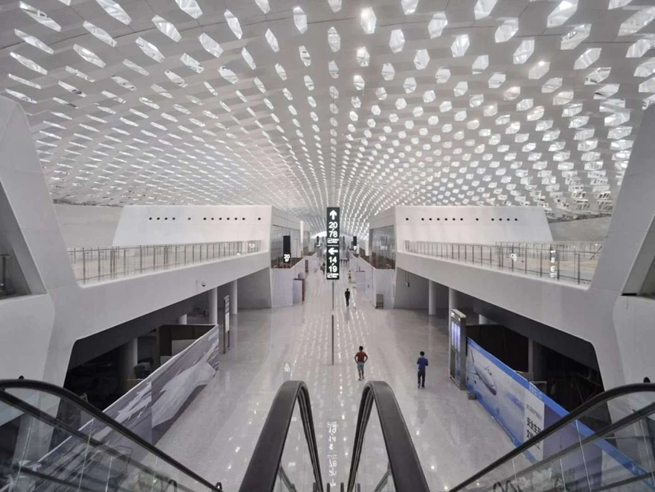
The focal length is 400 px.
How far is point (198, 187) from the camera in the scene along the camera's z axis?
137 ft

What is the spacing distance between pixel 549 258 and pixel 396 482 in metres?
7.05

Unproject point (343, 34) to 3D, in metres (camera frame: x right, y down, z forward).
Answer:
(0.51, -6.75, 12.92)

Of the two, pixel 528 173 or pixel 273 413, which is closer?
pixel 273 413

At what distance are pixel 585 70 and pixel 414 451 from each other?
16.6m

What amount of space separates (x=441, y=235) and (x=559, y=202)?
12572 millimetres

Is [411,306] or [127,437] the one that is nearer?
[127,437]

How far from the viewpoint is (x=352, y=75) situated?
1668cm

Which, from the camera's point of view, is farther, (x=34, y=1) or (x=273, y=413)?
(x=34, y=1)

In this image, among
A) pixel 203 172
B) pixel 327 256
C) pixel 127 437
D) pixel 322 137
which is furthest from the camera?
pixel 203 172

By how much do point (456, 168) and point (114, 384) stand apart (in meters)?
26.8

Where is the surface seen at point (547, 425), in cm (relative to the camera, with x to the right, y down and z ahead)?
(355, 289, 647)

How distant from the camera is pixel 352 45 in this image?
45.1ft

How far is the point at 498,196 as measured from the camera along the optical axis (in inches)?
1438

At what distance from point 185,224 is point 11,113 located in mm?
25499

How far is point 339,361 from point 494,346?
4878 mm

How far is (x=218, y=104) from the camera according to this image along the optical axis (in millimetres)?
19644

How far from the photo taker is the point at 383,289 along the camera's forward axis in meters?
24.7

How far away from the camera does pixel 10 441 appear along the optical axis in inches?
95.9

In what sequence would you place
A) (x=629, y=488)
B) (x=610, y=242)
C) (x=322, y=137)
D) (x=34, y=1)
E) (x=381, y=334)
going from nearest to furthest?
(x=629, y=488)
(x=610, y=242)
(x=34, y=1)
(x=381, y=334)
(x=322, y=137)

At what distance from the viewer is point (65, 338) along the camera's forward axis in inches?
236

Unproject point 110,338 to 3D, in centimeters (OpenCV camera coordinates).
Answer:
(-471, 200, 885)

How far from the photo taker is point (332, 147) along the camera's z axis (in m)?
29.7
